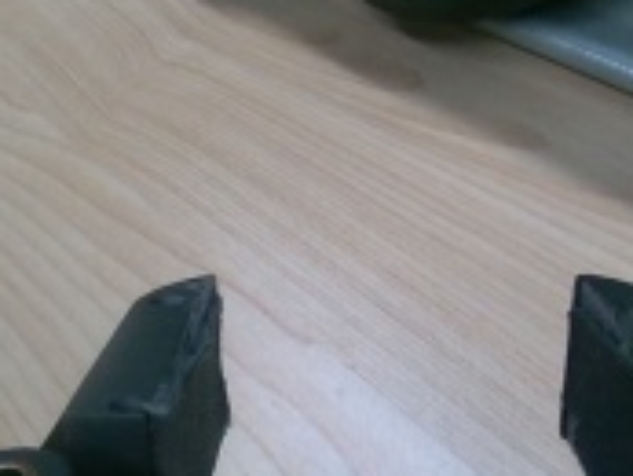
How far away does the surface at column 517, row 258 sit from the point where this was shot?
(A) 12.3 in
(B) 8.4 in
(B)
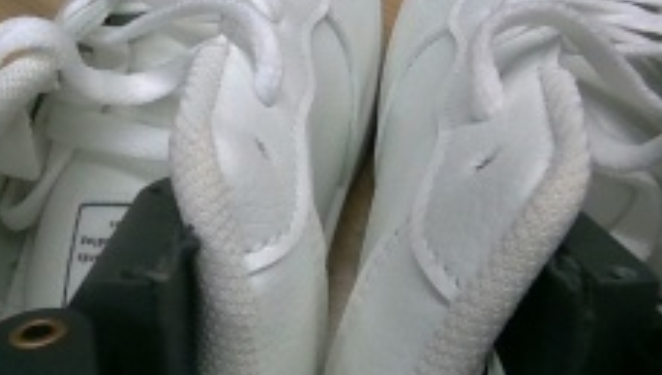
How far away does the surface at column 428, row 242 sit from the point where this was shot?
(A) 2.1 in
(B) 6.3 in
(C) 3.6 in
(C)
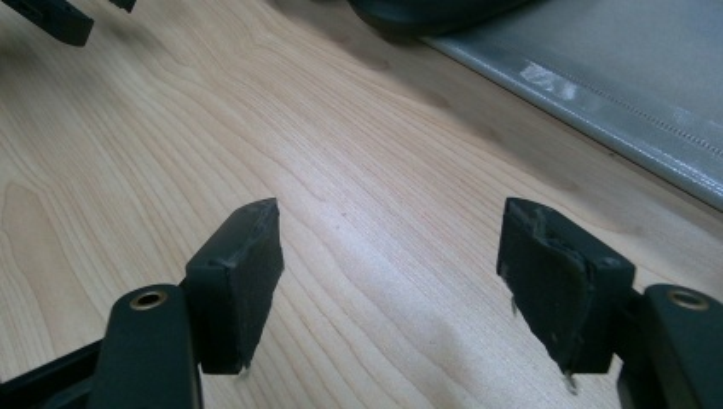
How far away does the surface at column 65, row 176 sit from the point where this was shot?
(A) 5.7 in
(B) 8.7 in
(B)
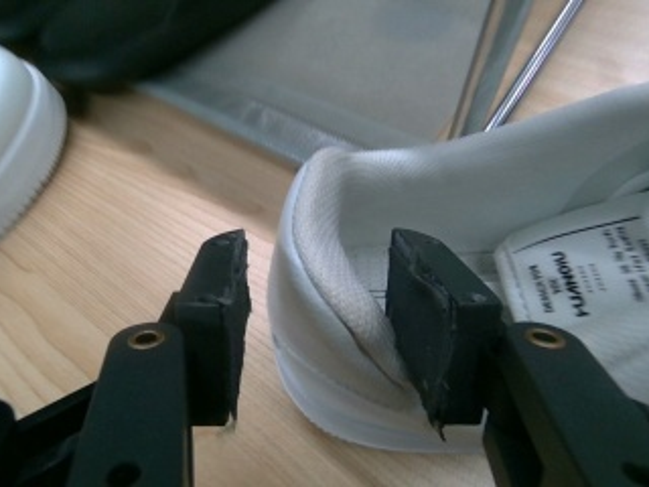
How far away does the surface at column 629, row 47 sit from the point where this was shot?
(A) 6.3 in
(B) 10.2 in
(B)
